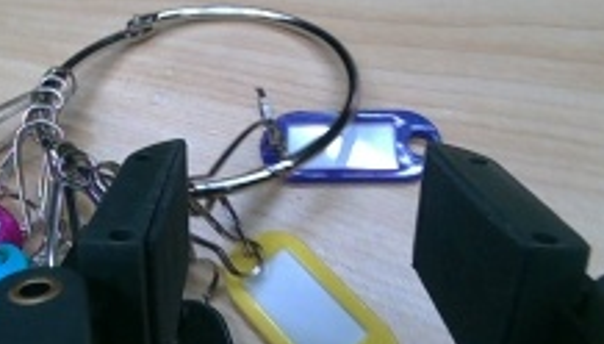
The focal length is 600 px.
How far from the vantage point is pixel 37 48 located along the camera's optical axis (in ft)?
0.62

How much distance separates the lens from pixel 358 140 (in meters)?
0.16

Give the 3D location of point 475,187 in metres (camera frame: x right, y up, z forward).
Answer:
(0.025, -0.002, 0.091)

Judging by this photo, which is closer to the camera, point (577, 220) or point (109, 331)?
point (109, 331)

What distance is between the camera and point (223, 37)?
0.625 ft

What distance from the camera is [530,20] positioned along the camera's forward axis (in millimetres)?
191

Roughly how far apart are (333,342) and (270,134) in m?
0.06

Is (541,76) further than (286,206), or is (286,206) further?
(541,76)

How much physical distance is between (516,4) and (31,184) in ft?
0.52

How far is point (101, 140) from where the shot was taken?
169 mm

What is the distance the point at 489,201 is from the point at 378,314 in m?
0.06

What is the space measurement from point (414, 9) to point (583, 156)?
69mm

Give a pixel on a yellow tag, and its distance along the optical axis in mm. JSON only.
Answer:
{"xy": [311, 317], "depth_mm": 135}

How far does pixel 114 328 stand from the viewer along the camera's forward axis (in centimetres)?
7.4

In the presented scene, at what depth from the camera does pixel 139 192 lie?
0.279ft

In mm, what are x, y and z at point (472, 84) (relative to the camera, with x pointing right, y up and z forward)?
(48, 25, 177)

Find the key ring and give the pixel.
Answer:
(223,45)

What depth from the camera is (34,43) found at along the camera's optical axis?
19.2 centimetres
